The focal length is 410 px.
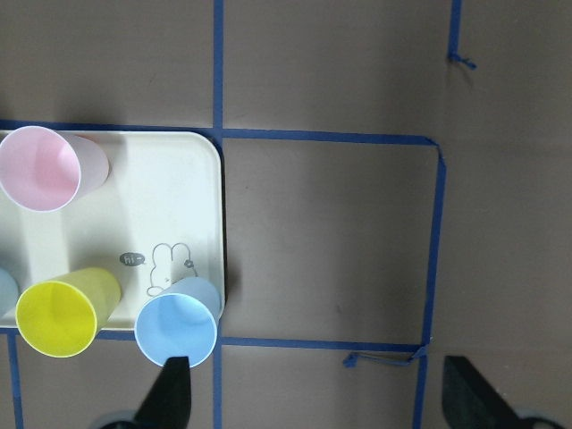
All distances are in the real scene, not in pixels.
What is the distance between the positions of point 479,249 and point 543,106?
0.164m

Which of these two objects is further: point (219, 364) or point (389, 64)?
point (219, 364)

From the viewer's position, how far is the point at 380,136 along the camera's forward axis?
0.438m

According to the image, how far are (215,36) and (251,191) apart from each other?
163 millimetres

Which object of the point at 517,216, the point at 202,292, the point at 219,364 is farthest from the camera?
the point at 219,364

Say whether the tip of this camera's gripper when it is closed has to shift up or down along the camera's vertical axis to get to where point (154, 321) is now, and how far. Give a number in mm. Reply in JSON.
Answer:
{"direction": "down", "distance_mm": 49}

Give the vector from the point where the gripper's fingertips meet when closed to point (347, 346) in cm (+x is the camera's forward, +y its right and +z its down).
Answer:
(31.9, 5.6, 9.3)

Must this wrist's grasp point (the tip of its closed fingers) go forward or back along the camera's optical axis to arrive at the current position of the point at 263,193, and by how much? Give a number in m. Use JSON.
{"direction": "forward", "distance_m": 0.290}

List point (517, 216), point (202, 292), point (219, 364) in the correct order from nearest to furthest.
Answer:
point (202, 292) < point (517, 216) < point (219, 364)

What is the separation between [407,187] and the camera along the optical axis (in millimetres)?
448

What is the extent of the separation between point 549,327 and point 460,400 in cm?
42.8

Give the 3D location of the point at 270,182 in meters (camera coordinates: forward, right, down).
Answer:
(0.448, -0.019, -0.036)

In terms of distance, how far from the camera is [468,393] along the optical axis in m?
0.125

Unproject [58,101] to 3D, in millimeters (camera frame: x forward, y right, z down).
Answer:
(434, -241, -121)

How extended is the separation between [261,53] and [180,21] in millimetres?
88

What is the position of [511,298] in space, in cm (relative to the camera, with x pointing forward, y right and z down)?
(46.9, 25.3, 9.3)

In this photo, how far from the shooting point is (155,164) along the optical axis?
44.3cm

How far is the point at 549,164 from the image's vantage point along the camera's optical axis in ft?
1.451

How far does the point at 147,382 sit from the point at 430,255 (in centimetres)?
35.8

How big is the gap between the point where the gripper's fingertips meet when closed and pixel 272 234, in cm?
30.1

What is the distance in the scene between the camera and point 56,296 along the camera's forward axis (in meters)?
0.432

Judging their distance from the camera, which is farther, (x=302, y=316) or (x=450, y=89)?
(x=302, y=316)

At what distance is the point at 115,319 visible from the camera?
0.473 metres

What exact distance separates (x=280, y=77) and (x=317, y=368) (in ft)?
1.081

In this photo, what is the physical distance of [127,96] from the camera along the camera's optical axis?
43.3 centimetres

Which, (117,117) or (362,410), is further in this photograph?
(362,410)

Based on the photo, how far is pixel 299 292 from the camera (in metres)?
0.469
